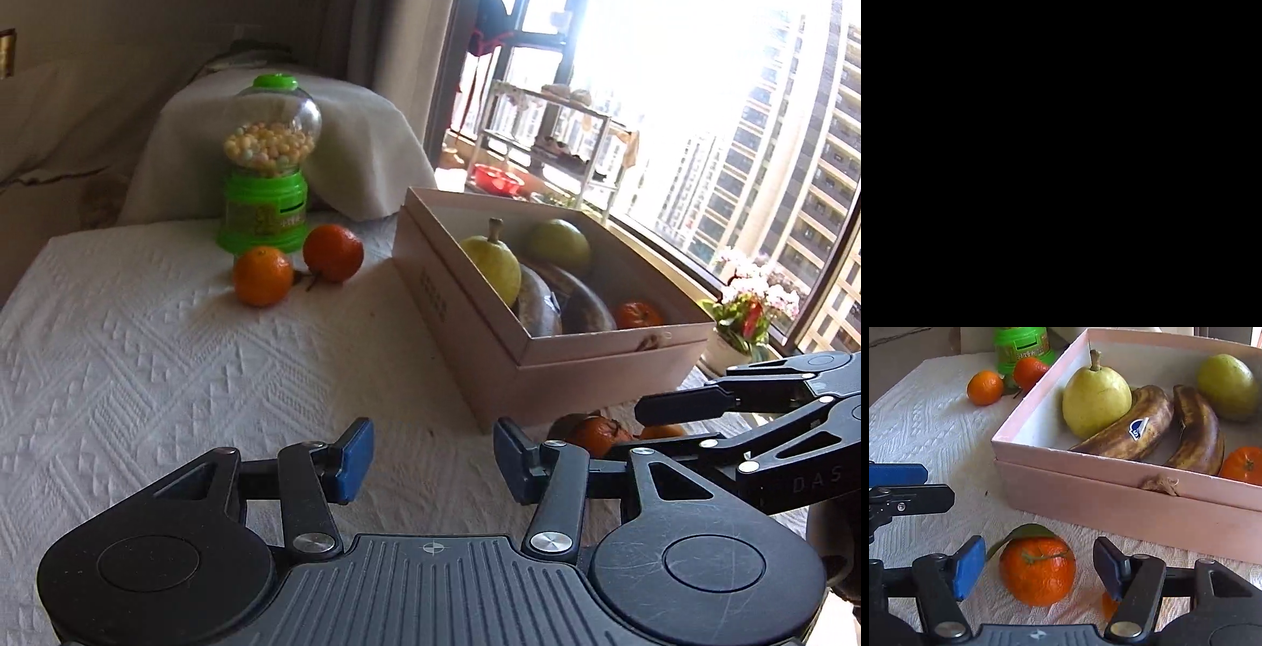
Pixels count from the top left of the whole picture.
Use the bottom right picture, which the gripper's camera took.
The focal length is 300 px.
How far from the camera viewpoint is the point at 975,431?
0.306m

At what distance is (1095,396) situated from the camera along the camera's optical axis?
23.0cm

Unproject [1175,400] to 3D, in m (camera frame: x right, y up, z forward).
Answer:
(0.103, 0.078, 0.254)

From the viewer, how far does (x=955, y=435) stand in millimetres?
307

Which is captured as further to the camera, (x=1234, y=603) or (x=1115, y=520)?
(x=1115, y=520)

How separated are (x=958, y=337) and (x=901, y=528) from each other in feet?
1.435

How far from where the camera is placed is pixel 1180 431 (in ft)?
0.807

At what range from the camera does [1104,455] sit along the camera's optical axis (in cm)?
21.0

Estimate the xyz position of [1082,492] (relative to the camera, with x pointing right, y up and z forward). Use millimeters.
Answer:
(10, -4, 183)

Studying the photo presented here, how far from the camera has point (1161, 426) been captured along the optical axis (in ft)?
0.752

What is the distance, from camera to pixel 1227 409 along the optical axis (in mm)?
240

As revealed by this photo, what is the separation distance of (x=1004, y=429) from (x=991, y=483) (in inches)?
2.92

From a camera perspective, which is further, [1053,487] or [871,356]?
[871,356]

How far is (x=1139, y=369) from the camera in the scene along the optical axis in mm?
301

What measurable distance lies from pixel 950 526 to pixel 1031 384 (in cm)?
18.4

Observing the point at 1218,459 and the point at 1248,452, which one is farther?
the point at 1218,459

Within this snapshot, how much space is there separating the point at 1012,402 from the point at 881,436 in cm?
18.4

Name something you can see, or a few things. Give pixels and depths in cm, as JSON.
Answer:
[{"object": "pink box", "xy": [1154, 497], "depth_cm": 16.1}, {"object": "green fruit", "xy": [1229, 386], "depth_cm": 22.7}, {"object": "leafy mandarin", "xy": [1037, 570], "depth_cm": 13.3}, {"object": "pear", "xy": [1095, 398], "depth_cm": 23.1}]
